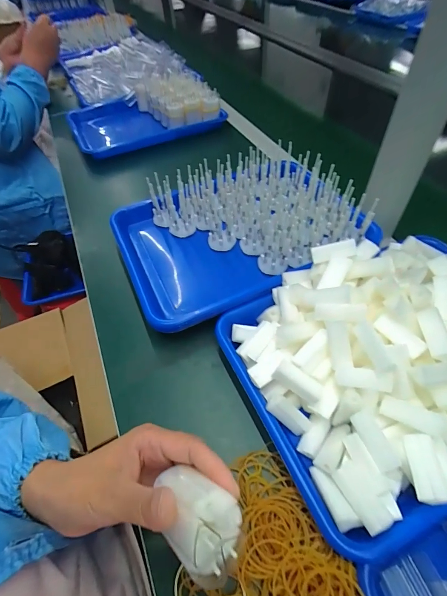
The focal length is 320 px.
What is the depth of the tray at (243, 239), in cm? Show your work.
Edge pixels: (130, 279), (351, 181)
Actual size ≈ 33.9 cm
Apparent size = √((351 - 130)² + (279 - 181)²) = 242 px
Depth = focal length × actual size / apparent size = 320 × 33.9 / 242 = 44.8 cm
